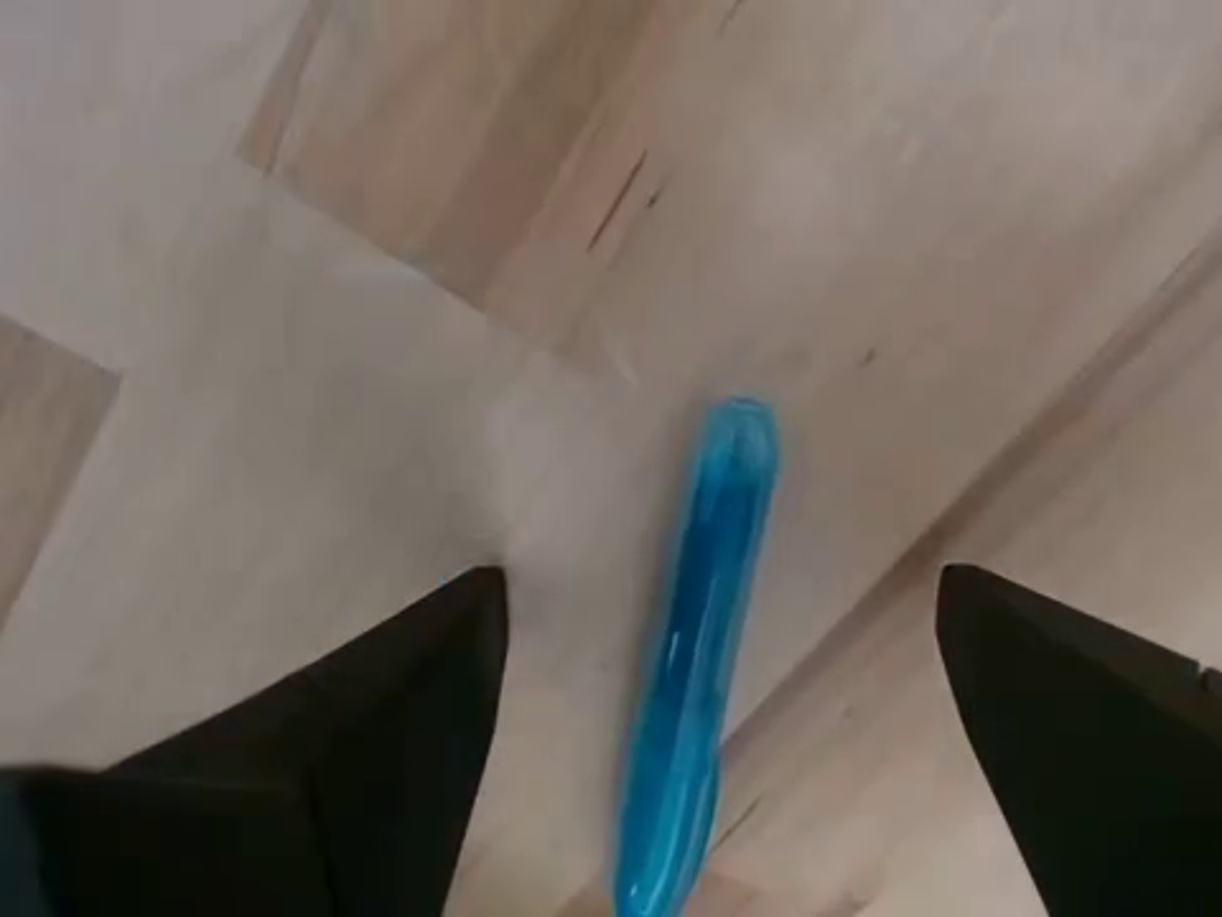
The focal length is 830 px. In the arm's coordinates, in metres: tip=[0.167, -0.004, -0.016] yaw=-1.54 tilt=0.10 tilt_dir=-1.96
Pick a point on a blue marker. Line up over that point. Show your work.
Blue marker: at (691, 648)
Where the gripper would land: (732, 609)
Offset right in the picture ≈ -0.006 m
Offset up in the picture ≈ -0.005 m
Picture right, in the arm's axes = (cos(yaw), sin(yaw)) = (cos(-1.54), sin(-1.54)) = (0.031, -1.000)
Picture up, in the arm's axes = (-sin(yaw), cos(yaw)) = (1.000, 0.031)
Move = offset right × picture right + offset up × picture up = -0.006 × (0.031, -1.000) + (-0.005) × (1.000, 0.031) = (-0.005, 0.006) m
New position = tip + move = (0.167, -0.004) + (-0.005, 0.006) = (0.162, 0.002) m
Distance to move = √((-0.005)² + 0.006²) = 0.008 m
Lined up before the move (within 0.02 m)? 0.008 < 0.02, so yes
